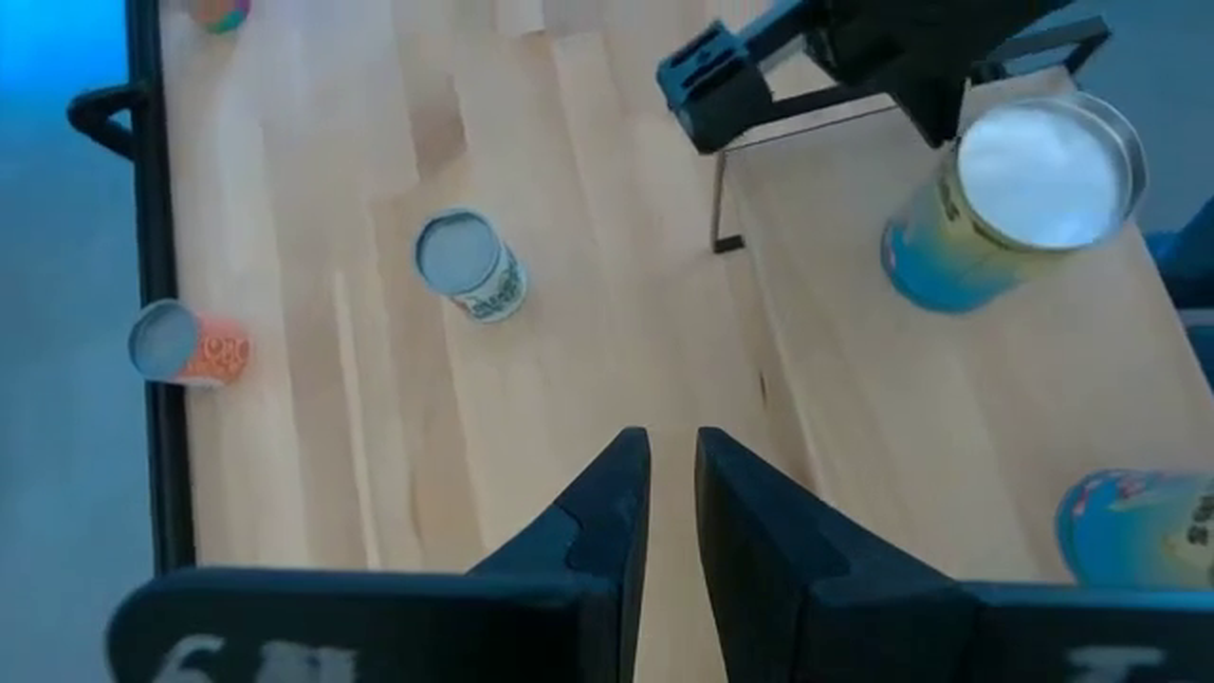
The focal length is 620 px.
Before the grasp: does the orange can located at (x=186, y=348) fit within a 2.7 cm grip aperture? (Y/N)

N

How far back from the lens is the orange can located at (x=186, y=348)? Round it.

Approx. 48 cm

